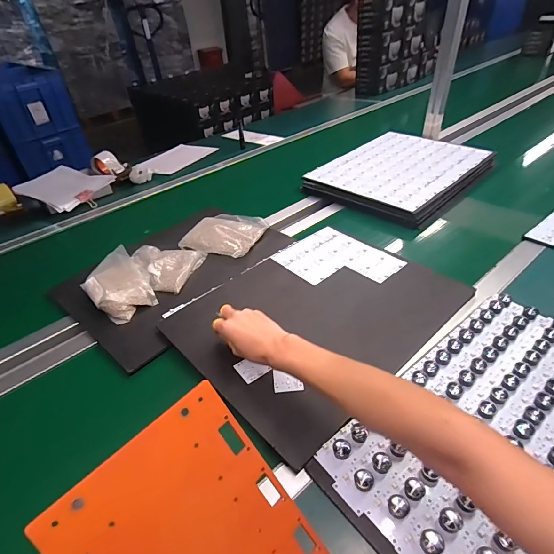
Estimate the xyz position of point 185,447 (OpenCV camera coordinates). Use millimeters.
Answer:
(-77, 143, 288)

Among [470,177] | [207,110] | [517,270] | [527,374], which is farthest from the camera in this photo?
[207,110]

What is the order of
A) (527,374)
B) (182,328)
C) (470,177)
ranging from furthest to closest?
(470,177), (182,328), (527,374)

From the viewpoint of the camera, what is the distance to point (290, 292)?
719mm

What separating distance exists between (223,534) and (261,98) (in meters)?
2.721

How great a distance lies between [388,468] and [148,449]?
1.016 ft

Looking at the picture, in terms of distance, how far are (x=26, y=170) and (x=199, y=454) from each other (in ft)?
7.428

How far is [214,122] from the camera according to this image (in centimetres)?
246.9

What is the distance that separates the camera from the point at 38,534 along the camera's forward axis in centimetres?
22.4

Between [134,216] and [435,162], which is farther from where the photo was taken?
[134,216]

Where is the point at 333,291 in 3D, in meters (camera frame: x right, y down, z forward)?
(0.111, 0.030, 0.718)

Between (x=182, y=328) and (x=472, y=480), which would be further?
(x=182, y=328)

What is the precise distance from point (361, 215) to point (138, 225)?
2.453 feet

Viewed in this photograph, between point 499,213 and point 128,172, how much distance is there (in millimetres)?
1093

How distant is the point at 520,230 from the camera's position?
32.44 inches

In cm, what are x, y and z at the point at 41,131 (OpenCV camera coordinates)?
(-127.8, -78.4, 195.6)

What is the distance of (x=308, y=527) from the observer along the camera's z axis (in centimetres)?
32.3

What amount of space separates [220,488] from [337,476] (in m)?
0.203

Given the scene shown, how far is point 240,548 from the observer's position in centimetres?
28.8

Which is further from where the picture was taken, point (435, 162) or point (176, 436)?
point (435, 162)

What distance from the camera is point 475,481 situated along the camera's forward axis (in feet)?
0.973

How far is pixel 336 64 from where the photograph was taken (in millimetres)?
2220

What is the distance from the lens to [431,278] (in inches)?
28.28
